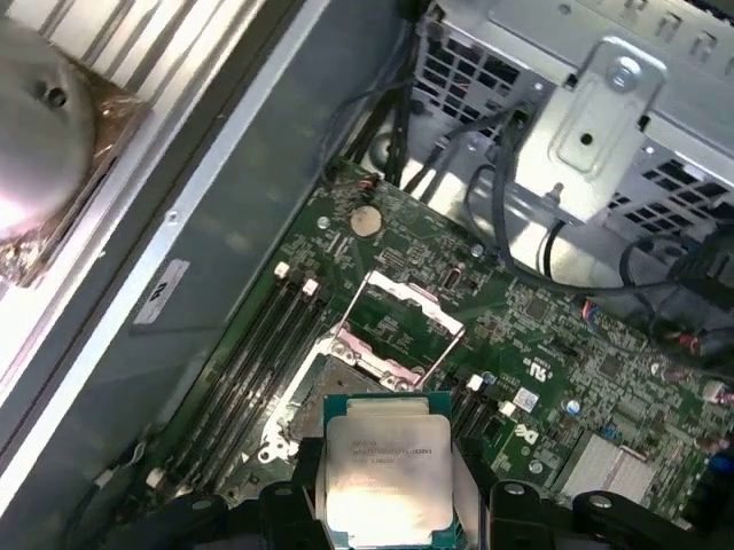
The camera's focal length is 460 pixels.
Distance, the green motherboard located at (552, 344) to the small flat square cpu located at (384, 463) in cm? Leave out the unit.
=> 17.7
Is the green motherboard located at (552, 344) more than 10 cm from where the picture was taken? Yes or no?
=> yes
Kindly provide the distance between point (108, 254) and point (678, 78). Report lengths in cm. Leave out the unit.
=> 26.0
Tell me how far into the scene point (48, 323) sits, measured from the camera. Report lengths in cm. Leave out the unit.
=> 31.9
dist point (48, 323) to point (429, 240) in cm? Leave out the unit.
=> 27.2
